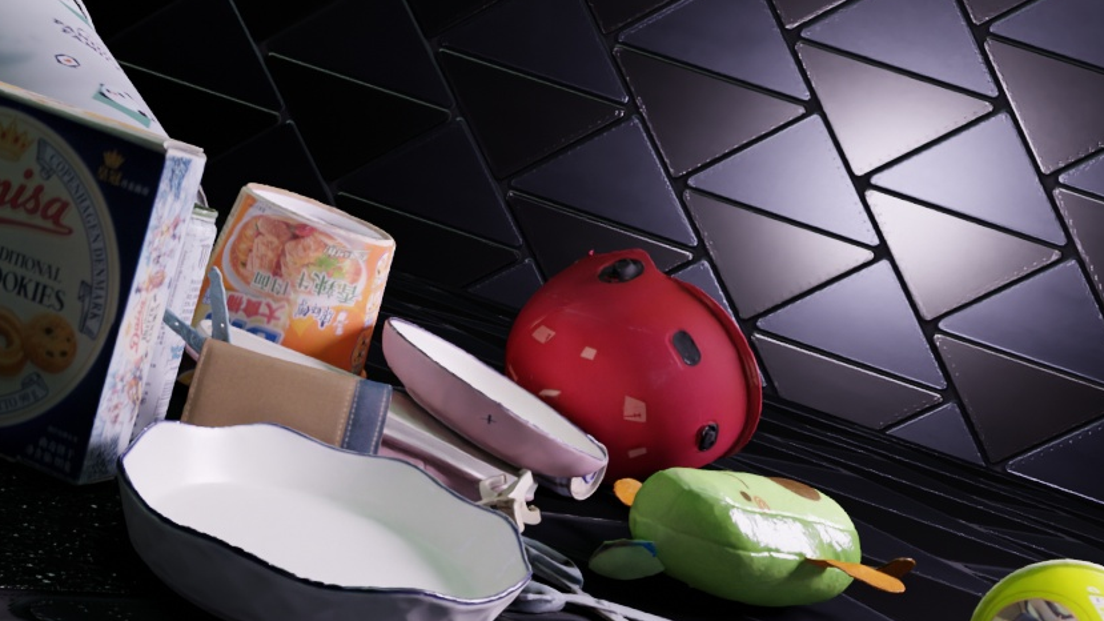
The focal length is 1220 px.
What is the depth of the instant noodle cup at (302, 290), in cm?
92.1
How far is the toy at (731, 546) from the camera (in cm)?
83.8
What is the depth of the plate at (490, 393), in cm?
90.1
